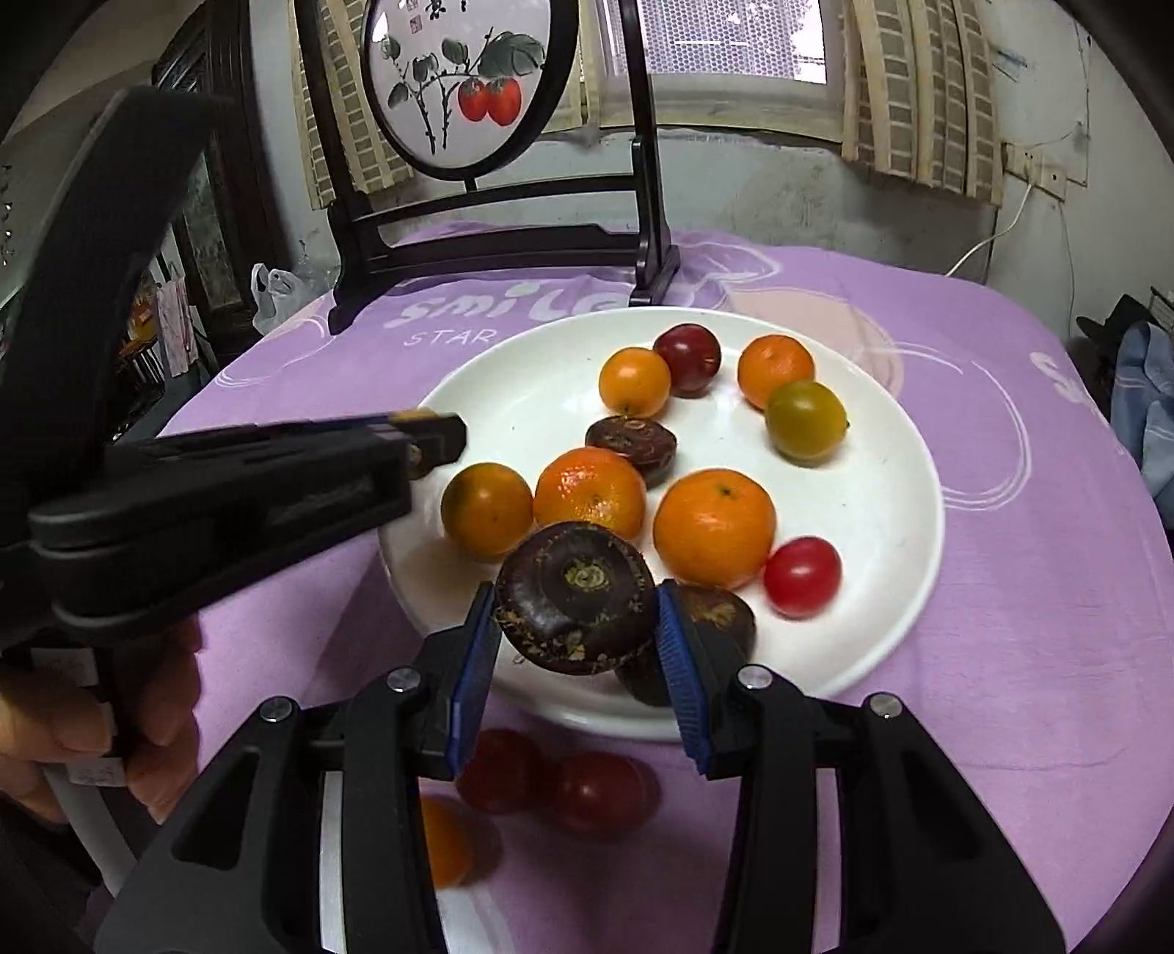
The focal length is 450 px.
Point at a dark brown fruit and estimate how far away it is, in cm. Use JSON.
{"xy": [573, 596], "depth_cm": 10.6}
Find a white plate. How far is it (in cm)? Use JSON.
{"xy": [904, 618], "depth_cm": 11.4}
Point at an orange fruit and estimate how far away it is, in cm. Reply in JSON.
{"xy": [444, 844], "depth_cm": 9.4}
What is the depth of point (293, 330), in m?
0.432
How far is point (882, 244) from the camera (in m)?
0.708
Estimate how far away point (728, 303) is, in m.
0.325
